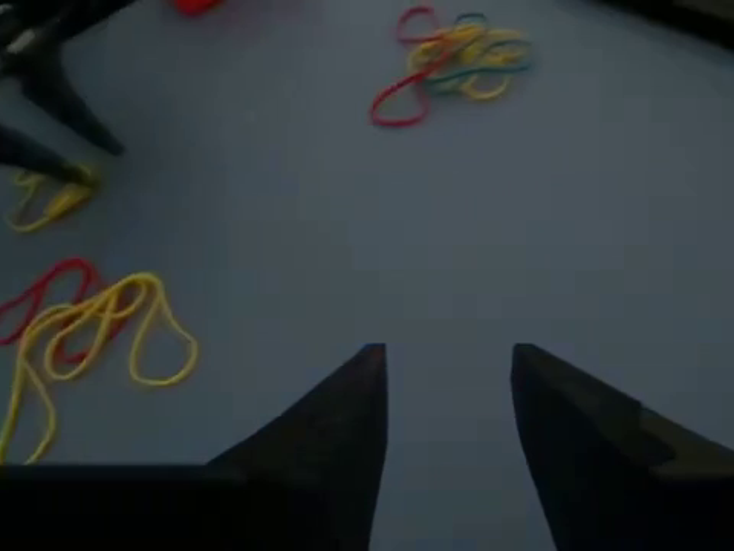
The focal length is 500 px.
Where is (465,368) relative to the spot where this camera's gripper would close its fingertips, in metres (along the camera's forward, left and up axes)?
(0.116, -0.026, -0.023)

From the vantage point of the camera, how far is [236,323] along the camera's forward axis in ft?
0.895

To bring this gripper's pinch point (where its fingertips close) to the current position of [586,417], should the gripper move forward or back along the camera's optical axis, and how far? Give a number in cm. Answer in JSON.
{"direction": "back", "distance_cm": 3.9}

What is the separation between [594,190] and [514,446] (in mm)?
143

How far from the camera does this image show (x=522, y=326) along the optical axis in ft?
0.746

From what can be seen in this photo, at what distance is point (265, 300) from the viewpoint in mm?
276

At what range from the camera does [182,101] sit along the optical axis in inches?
16.01

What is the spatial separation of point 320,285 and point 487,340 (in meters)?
0.095

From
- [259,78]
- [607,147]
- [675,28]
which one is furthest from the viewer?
[259,78]

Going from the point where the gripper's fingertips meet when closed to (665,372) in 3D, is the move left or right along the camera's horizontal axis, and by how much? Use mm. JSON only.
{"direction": "right", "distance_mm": 106}

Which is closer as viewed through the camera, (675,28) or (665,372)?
(665,372)

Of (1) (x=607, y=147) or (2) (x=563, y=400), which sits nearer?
(2) (x=563, y=400)

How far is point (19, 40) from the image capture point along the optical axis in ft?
1.044

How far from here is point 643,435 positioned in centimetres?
6.3

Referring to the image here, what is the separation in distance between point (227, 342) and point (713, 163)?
273 mm

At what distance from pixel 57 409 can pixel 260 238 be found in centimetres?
13.9

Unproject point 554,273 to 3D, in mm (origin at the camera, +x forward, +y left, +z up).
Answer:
(237, -92, 1)

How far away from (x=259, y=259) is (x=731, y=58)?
0.307 m

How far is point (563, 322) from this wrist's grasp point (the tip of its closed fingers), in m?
0.136

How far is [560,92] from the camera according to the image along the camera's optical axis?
0.304 meters

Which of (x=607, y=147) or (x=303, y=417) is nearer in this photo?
(x=303, y=417)

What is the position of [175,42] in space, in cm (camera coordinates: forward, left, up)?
(46.4, 17.3, 21.1)

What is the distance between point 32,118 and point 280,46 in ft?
0.724

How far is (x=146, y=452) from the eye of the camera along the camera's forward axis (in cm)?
24.6

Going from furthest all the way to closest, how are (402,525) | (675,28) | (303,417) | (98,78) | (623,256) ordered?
(98,78) → (675,28) → (623,256) → (402,525) → (303,417)

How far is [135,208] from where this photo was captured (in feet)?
1.141

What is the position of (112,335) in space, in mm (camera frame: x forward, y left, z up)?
(291, 142, -34)
